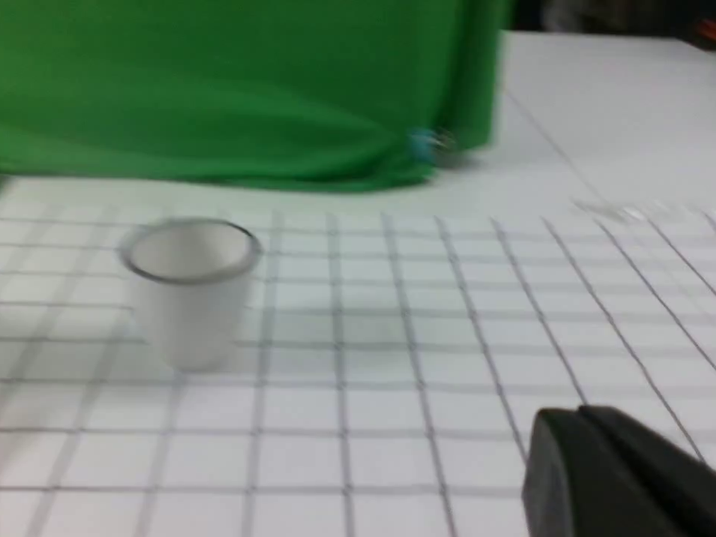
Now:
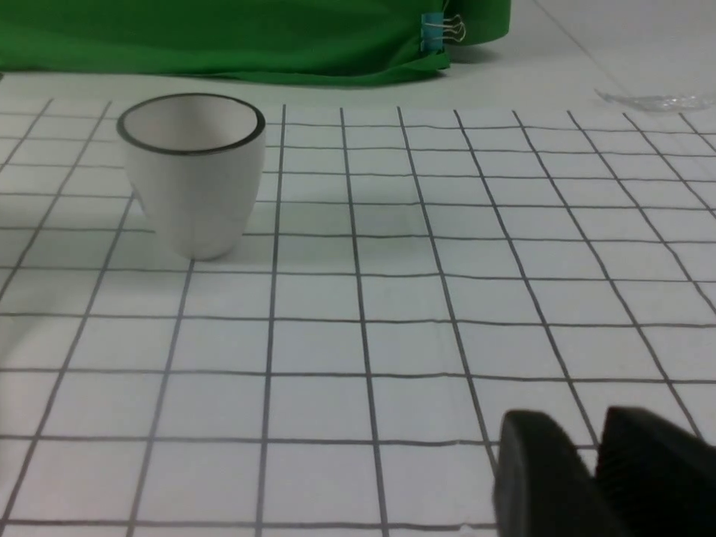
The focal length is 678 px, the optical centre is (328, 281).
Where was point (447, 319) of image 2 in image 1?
[425, 432]
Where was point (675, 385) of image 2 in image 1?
hidden
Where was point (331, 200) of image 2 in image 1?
[318, 309]
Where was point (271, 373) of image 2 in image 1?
[253, 490]
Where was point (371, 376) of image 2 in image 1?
[351, 493]
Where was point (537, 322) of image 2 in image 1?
[510, 433]
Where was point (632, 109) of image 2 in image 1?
[605, 217]
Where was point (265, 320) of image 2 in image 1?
[249, 434]
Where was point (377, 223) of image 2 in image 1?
[362, 330]
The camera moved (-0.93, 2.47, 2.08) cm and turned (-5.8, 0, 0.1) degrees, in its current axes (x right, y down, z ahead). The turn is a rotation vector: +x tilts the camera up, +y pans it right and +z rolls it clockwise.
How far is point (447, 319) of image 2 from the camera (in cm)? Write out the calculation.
Match in image 1: (425, 432)
Lens distortion: small
Without the rotation = (425, 432) rotated by (5.8, 0, -0.1) degrees = (424, 361)
Shift in y = 361 − 319 = 42 px
Pixels from centre = 361 − 281 = 80 px
Depth = (focal length × move down − pixels from centre × move ahead) / shift = (678 × 2.47 − 80 × 2.08) / 42 = (1674.66 − 166.4) / 42 = 1508.26 / 42 = 35.9 cm
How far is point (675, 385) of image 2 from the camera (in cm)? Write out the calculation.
Match in image 1: hidden, so can't triangulate
Estimated depth ≈ 32.2 cm
